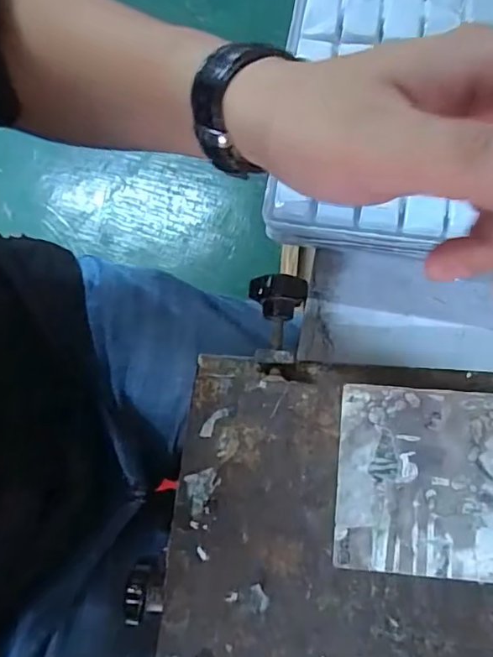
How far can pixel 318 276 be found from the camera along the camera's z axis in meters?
0.411

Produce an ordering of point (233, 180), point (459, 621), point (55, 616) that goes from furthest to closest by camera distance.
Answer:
point (233, 180), point (55, 616), point (459, 621)

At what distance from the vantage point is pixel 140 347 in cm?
43.4

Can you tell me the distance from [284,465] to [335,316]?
13.2 cm

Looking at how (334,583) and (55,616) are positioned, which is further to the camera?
(55,616)

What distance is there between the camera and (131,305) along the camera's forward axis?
45.1 centimetres

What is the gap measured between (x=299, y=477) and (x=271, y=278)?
12.4cm

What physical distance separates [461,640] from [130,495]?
10.30 inches

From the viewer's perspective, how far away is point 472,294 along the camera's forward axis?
390 millimetres

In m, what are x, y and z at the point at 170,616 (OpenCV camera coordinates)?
(-0.039, 0.151, 0.306)

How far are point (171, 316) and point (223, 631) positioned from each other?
0.761 feet

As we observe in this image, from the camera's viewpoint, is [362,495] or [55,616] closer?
[362,495]

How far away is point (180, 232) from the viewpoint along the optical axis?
111.9cm

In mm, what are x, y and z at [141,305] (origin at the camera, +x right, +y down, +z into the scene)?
(-84, -21, 454)

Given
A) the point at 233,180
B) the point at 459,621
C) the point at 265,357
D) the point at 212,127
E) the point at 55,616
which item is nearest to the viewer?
the point at 212,127

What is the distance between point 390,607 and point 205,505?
0.369 feet

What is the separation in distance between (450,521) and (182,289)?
0.282 m

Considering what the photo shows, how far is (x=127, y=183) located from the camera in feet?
3.773

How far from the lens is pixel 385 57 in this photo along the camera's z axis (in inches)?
6.65

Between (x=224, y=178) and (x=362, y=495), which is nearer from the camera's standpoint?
(x=362, y=495)

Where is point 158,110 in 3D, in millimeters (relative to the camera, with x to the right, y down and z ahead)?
(-40, -102, 246)

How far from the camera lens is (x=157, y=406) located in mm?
443

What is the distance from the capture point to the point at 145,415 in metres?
0.443
